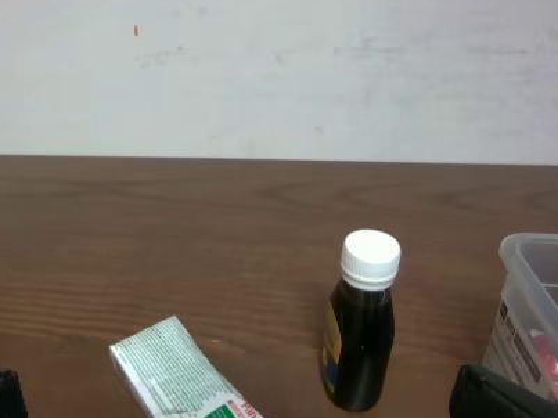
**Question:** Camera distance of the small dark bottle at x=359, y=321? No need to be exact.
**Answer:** Approximately 24 cm.

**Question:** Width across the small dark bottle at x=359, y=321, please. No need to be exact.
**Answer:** Approximately 4 cm.

